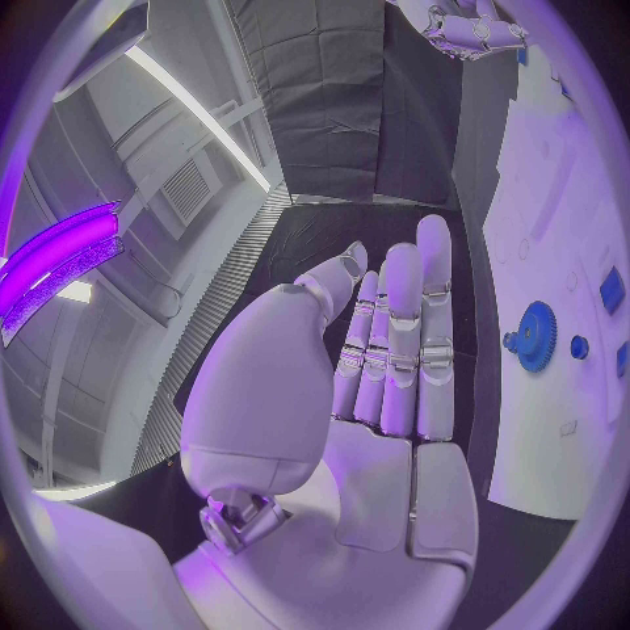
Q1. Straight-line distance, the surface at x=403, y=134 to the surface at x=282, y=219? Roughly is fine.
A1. Around 98 cm, point to point.

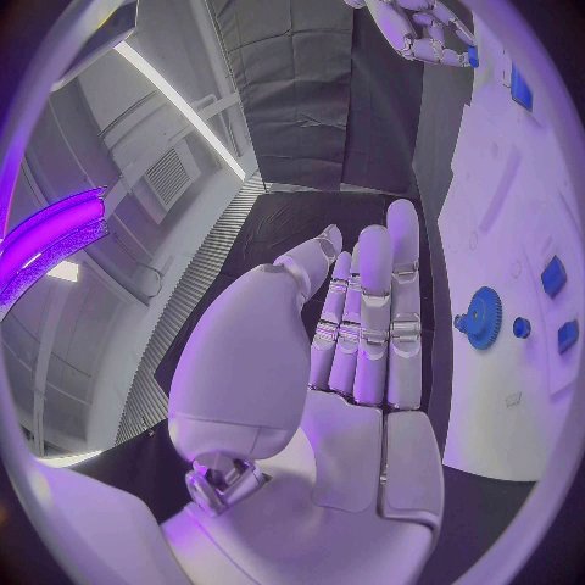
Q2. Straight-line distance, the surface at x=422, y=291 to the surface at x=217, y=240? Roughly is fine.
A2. Around 141 cm, point to point.

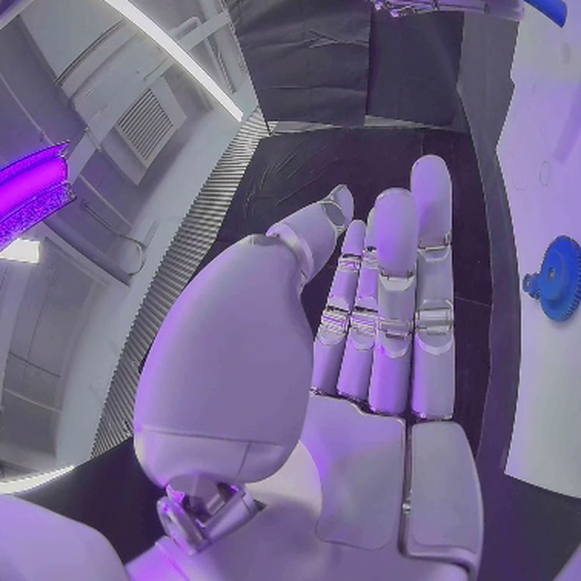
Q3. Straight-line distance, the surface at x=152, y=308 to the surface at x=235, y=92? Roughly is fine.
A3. Around 217 cm, point to point.

